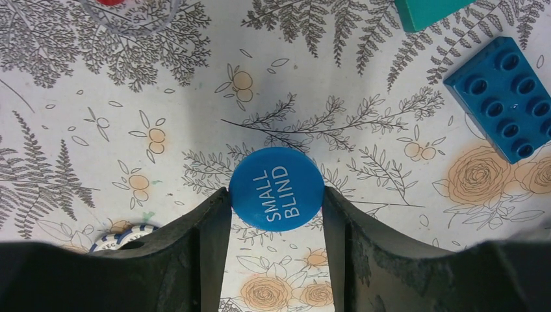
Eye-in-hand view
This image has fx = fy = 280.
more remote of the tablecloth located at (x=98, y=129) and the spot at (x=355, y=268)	the tablecloth located at (x=98, y=129)
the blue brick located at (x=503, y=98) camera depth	0.141 metres
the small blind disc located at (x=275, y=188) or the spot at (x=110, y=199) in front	the small blind disc located at (x=275, y=188)
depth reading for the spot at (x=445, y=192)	0.177 metres
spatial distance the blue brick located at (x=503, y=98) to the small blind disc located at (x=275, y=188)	0.124 metres
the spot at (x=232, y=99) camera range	0.155 metres
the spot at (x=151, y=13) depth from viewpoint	0.137 metres
